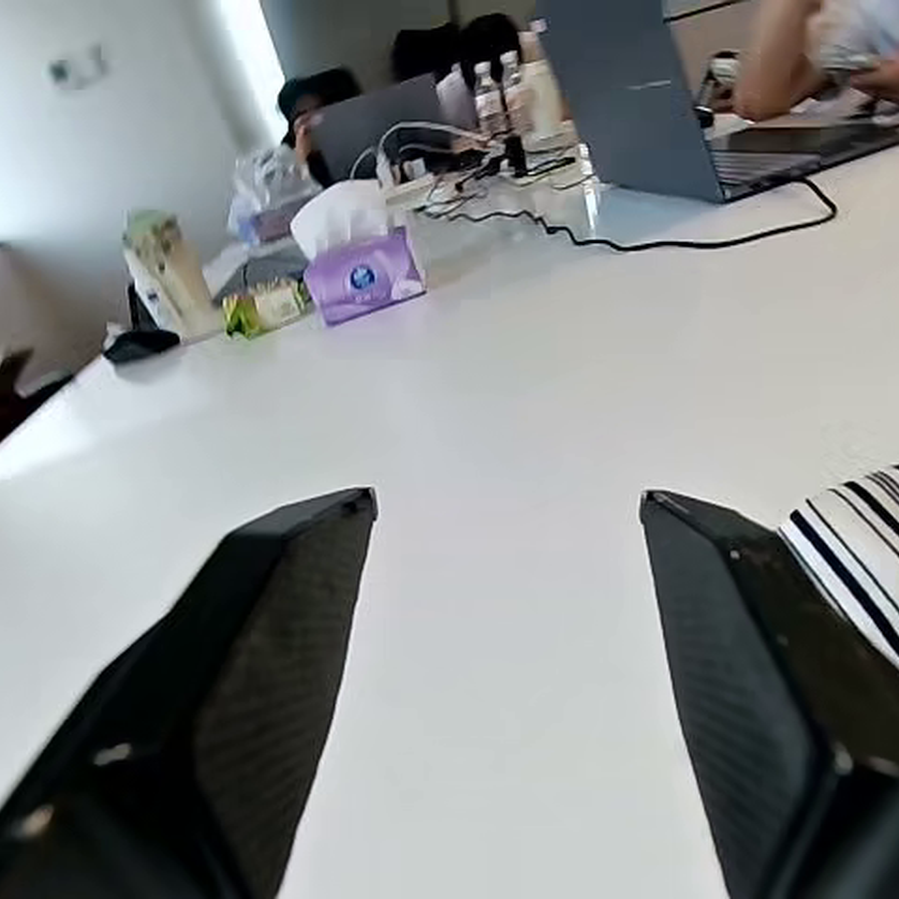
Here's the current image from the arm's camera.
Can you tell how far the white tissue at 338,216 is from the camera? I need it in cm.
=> 60.9 cm.
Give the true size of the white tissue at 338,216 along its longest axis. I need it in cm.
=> 10.6 cm.
